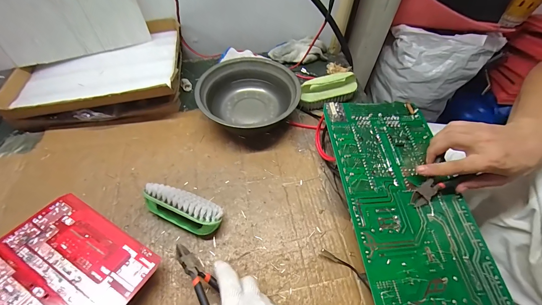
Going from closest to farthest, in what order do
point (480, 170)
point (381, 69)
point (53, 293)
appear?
point (53, 293) < point (480, 170) < point (381, 69)

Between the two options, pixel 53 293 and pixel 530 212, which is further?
pixel 530 212

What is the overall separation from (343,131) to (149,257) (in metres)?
0.34

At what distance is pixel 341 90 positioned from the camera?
0.53 metres

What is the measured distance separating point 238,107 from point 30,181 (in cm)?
36.9

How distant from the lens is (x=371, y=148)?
1.351 ft

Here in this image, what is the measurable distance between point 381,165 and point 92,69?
565 mm

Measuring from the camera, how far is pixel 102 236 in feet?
1.13

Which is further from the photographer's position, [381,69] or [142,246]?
[381,69]

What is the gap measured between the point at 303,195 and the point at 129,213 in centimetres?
27.4

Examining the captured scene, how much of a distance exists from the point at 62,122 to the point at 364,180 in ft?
1.75

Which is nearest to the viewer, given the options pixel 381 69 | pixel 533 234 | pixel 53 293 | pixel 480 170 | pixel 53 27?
pixel 53 293

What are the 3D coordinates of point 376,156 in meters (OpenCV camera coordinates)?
(0.164, 0.006, 0.404)

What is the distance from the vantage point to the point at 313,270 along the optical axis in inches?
14.18

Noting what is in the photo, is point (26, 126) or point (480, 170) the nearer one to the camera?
point (480, 170)

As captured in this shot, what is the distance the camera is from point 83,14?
18.91 inches

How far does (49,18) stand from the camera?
443 mm

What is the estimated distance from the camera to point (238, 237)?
384mm

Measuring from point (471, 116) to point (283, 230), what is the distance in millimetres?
1124

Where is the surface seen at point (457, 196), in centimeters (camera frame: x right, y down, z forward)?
(28.0, 6.7, 39.0)

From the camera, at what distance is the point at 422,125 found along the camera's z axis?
45.1 centimetres

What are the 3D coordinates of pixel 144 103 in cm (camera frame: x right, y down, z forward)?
(-24.7, -9.5, 50.5)

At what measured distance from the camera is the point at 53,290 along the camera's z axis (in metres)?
0.30
